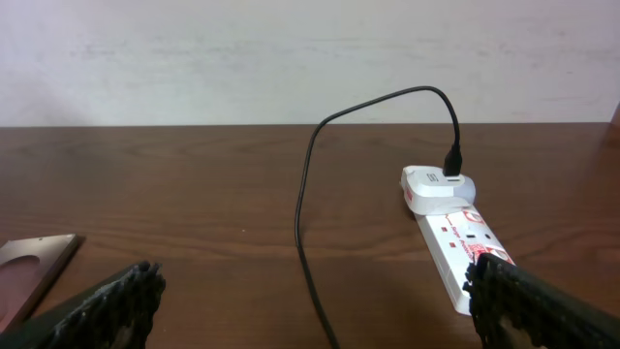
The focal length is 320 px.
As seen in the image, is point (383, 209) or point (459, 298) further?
point (383, 209)

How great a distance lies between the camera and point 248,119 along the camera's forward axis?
2.041ft

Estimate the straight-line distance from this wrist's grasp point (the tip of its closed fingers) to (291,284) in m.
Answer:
0.216

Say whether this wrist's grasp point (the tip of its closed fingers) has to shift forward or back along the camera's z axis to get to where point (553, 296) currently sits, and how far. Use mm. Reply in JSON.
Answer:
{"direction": "back", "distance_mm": 30}

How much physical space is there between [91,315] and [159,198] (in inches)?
15.12

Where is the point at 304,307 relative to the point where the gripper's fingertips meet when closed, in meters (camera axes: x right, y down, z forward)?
(-0.002, 0.084, 0.182)

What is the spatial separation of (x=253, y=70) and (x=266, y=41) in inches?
2.25

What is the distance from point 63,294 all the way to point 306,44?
19.07 inches

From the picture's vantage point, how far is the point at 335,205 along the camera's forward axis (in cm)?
40.1

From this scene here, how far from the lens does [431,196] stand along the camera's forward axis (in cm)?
32.8

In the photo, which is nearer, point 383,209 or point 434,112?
point 383,209

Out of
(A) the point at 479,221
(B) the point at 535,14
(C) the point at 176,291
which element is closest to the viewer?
(C) the point at 176,291

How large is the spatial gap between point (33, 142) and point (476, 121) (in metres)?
0.850

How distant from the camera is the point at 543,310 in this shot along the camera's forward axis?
6.5 cm

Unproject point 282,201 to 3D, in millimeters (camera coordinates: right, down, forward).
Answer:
(-32, 37, 412)

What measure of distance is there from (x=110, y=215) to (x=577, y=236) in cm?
54.9

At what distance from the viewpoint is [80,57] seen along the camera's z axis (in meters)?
0.567

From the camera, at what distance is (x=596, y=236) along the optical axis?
1.127 feet

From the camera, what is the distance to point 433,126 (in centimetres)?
60.4

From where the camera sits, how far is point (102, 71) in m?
0.578

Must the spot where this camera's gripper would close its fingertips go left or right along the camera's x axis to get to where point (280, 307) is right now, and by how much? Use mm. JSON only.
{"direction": "left", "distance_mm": 23}

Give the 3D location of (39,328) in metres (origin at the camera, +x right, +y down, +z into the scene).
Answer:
(-0.054, 0.031, 0.063)

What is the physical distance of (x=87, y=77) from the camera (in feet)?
1.917

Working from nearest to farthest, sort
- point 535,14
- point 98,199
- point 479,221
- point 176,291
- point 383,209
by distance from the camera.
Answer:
point 176,291, point 479,221, point 383,209, point 98,199, point 535,14

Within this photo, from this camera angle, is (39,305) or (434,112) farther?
(434,112)

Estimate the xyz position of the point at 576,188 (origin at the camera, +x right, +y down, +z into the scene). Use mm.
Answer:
(363, 21, 419)

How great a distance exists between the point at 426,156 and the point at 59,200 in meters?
0.538
